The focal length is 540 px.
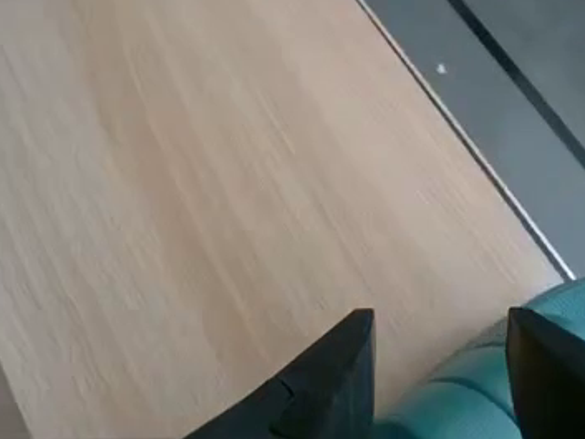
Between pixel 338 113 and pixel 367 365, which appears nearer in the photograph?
pixel 367 365

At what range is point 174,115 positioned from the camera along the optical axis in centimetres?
22.4

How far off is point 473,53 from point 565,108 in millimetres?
396

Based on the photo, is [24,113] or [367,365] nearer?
[367,365]

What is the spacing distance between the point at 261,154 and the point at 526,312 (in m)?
0.146

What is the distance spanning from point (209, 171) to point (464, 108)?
1636mm

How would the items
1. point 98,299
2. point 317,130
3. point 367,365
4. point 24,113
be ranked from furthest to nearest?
point 317,130 > point 24,113 > point 98,299 > point 367,365

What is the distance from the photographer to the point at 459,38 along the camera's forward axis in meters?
1.880

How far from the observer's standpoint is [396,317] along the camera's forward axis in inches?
7.68

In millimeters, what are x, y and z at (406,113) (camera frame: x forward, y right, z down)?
(253, 55, -51)

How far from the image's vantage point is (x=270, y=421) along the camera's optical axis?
0.204ft

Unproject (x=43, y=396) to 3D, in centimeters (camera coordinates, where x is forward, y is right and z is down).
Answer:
(16.5, -6.9, 5.0)

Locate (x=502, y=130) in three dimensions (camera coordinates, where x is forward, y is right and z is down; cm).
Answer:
(168.7, 69.4, -29.8)

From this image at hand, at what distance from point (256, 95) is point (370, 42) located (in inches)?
2.98

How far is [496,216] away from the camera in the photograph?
0.760 feet

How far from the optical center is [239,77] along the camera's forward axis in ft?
0.794

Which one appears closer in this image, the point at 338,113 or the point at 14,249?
the point at 14,249

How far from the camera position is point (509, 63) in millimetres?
1871

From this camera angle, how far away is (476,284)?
0.209 m

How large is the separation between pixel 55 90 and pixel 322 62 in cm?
11.1

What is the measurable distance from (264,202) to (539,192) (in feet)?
5.197

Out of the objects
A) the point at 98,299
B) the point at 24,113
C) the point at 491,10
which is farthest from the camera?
the point at 491,10

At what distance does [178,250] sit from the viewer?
0.635 feet
